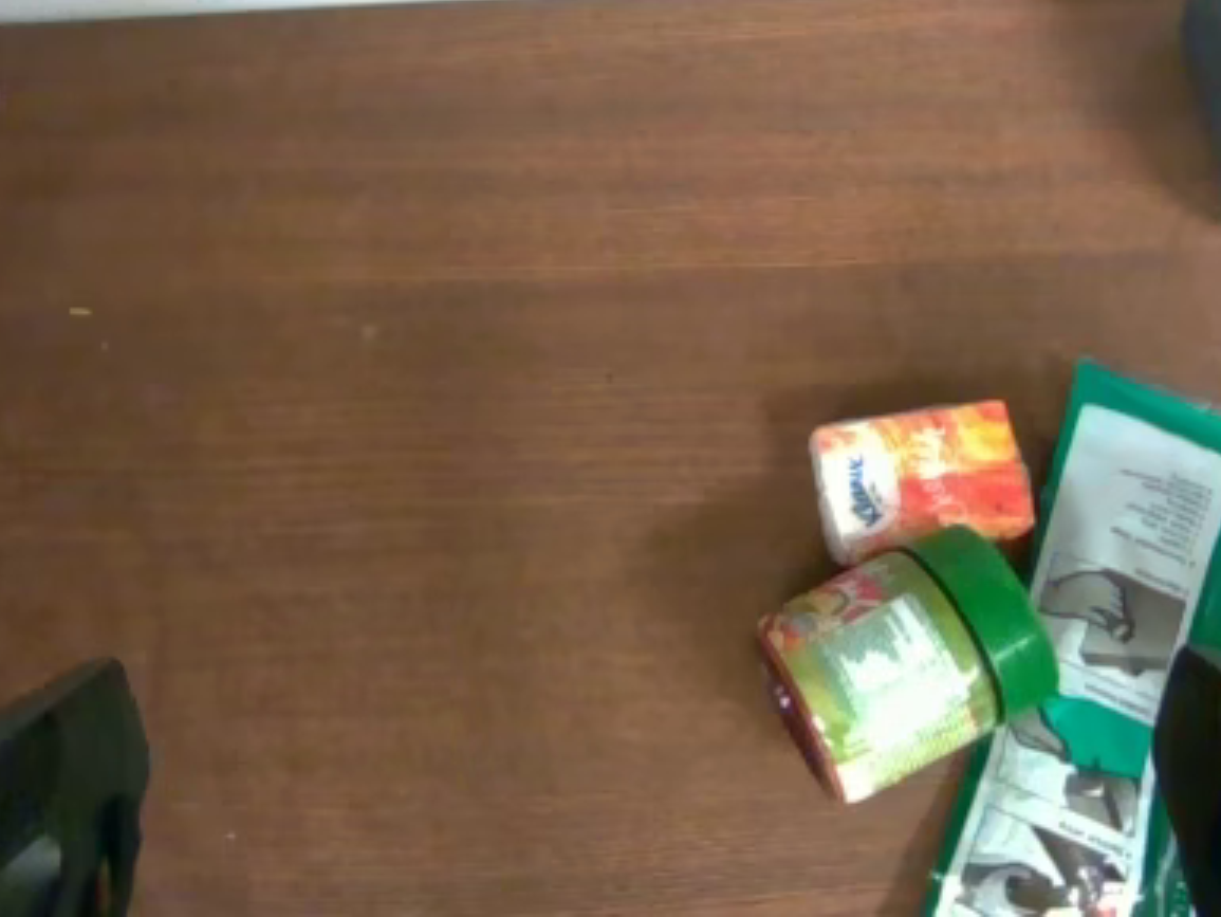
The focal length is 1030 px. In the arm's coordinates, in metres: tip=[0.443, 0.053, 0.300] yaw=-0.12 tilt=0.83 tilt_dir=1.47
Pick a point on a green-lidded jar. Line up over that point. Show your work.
Green-lidded jar: pixel (911, 652)
Going straight down, the gripper lands at: (670, 744)
Offset right in the picture ≈ 0.077 m
Offset up in the picture ≈ 0.027 m
Picture right, in the arm's axes = (cos(yaw), sin(yaw)) = (cos(-0.12), sin(-0.12)) = (0.993, -0.120)
Picture up, in the arm's axes = (-sin(yaw), cos(yaw)) = (0.120, 0.993)
Move = offset right * picture right + offset up * picture up = 0.077 * (0.993, -0.120) + 0.027 * (0.120, 0.993) = (0.080, 0.018) m
Goal = tip + move = (0.443, 0.053) + (0.080, 0.018) = (0.523, 0.071) m
Length of the move = sqrt(0.080^2 + 0.018^2) = 0.082 m
Already lined up (within 0.02 m)? 0.082 >= 0.02, so no
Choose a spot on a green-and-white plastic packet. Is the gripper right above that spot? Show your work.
Green-and-white plastic packet: pixel (1206, 509)
Going straight down, the gripper lands at: (670, 744)
Offset right in the picture ≈ 0.211 m
Offset up in the picture ≈ 0.087 m
Picture right, in the arm's axes = (cos(yaw), sin(yaw)) = (cos(-0.12), sin(-0.12)) = (0.993, -0.120)
Picture up, in the arm's axes = (-sin(yaw), cos(yaw)) = (0.120, 0.993)
Move = offset right * picture right + offset up * picture up = 0.211 * (0.993, -0.120) + 0.087 * (0.120, 0.993) = (0.220, 0.061) m
Goal = tip + move = (0.443, 0.053) + (0.220, 0.061) = (0.663, 0.114) m
Length of the move = sqrt(0.220^2 + 0.061^2) = 0.228 m
Lined up (within 0.02 m)? 0.228 >= 0.02, so no
